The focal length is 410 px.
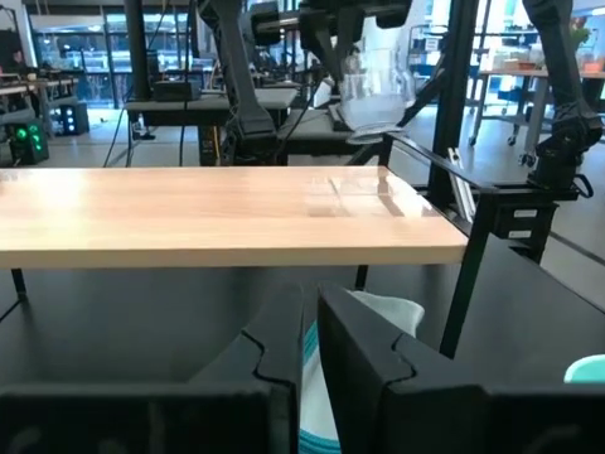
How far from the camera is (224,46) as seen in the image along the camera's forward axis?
0.681m

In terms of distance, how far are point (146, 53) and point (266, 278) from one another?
92.3cm

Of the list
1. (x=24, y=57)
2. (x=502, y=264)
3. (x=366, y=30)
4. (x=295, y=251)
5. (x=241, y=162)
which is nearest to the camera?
(x=295, y=251)

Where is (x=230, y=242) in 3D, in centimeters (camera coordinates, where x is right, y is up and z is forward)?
(-4.2, -0.9, 23.5)

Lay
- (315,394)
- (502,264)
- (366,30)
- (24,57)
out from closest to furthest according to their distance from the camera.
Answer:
(315,394) < (366,30) < (502,264) < (24,57)

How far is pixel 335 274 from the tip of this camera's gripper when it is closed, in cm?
39.4

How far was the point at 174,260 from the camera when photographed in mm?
227

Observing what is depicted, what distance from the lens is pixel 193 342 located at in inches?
14.64

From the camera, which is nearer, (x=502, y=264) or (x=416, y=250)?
(x=416, y=250)

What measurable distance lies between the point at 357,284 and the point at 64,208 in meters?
0.312

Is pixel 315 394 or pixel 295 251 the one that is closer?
pixel 295 251

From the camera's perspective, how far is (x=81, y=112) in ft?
13.509

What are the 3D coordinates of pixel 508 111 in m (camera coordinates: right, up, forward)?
(2.130, 1.197, 4.389)

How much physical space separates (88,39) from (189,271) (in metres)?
4.426

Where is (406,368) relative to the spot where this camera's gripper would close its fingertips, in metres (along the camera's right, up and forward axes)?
(0.014, -0.001, -0.048)

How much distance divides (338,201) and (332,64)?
23.7cm

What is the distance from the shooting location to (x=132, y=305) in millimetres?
423

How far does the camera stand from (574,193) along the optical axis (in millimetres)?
819

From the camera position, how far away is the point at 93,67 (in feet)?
13.235

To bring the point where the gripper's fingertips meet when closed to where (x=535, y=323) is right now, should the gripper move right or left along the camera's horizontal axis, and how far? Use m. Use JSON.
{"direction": "right", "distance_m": 0.227}

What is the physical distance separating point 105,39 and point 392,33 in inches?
172.45

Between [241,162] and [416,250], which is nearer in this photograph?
[416,250]

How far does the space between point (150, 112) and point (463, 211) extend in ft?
2.766

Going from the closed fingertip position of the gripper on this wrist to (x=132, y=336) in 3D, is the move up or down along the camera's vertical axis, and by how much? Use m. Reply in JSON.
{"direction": "down", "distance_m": 0.084}

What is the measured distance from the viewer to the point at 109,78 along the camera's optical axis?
4096 mm

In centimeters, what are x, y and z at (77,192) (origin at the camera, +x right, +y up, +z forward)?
(-18.1, 2.8, 31.4)

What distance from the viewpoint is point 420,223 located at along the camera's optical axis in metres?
0.268
